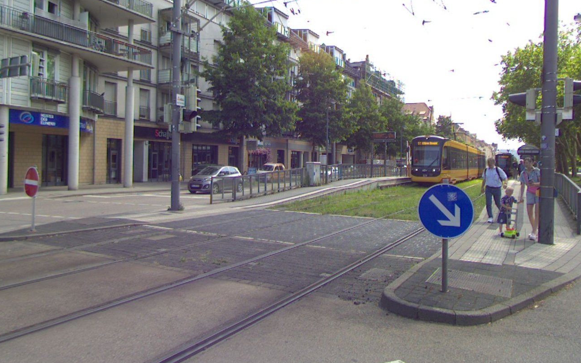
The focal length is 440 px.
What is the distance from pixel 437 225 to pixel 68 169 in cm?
2190

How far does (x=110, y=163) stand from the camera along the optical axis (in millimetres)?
30845

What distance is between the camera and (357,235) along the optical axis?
376 inches

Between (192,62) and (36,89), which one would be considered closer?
(36,89)

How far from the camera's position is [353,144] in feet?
216

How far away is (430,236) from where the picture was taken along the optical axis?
517 centimetres

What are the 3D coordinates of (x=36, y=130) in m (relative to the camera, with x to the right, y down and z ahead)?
(-14.54, -2.78, 24.60)

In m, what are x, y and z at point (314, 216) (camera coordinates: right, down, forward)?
(0.64, 0.92, 12.51)

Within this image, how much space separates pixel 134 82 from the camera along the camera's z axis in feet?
102

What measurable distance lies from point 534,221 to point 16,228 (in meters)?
11.5

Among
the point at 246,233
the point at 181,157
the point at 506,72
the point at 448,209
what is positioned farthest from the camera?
the point at 506,72

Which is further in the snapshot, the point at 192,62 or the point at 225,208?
the point at 192,62

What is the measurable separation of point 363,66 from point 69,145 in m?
58.5

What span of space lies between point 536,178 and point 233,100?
24083 mm

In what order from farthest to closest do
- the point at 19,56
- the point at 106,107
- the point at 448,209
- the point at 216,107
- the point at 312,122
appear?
the point at 312,122 > the point at 216,107 > the point at 106,107 > the point at 19,56 > the point at 448,209

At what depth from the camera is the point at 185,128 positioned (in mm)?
13863

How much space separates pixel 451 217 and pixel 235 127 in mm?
29640

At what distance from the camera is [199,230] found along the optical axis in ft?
32.5

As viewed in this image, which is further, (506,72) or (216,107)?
(506,72)

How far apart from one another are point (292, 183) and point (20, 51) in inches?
555

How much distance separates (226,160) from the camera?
41.8 meters

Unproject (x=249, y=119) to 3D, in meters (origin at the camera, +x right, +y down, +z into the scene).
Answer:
(-3.02, -4.35, 32.15)

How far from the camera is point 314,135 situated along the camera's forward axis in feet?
160
